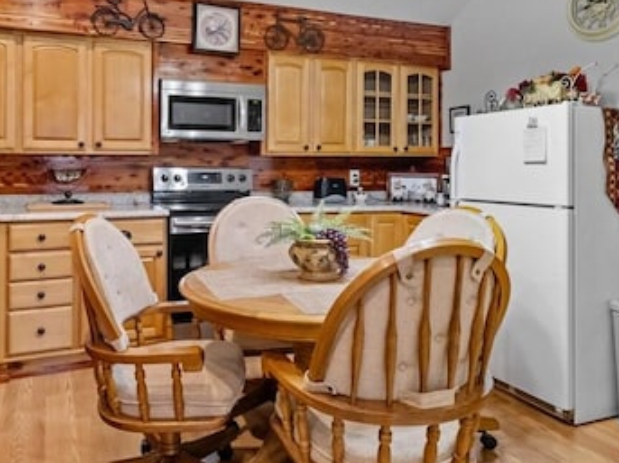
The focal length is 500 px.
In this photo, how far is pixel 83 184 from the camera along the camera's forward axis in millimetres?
3487

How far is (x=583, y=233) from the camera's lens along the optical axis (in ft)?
8.75

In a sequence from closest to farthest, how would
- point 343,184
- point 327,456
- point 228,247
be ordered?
point 327,456
point 228,247
point 343,184

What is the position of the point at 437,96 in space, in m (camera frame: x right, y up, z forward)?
(1.12, 1.24, 4.66)

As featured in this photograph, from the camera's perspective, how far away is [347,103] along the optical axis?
167 inches

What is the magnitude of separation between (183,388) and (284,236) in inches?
26.5

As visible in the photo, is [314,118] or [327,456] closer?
[327,456]

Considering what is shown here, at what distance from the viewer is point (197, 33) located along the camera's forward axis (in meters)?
3.58

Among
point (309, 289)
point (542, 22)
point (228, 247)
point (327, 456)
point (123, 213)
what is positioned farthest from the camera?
point (542, 22)

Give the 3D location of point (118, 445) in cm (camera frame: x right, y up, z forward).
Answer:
(-85, -94, 220)

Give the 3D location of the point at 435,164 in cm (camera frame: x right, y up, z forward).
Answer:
(112, 63, 482)

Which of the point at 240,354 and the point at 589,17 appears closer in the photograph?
the point at 240,354

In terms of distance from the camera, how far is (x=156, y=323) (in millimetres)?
3281

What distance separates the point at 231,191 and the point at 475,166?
180cm

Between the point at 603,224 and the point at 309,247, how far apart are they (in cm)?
167

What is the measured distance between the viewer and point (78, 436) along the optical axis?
7.34 feet

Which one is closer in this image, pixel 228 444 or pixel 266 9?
pixel 228 444

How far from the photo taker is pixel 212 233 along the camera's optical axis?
2.46m

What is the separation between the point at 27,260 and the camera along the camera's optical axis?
2786 mm

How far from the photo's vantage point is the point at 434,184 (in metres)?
4.46

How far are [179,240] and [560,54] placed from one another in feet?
9.26

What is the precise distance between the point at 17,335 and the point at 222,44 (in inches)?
97.7

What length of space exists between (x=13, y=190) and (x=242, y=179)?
5.59ft
